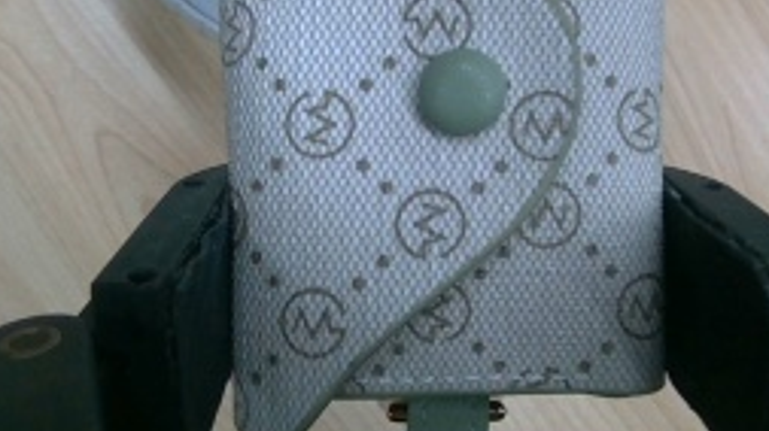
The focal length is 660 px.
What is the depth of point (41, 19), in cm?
22.3
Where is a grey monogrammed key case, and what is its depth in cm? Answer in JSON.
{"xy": [442, 107], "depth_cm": 8.0}
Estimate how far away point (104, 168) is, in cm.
22.5
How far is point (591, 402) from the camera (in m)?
0.27
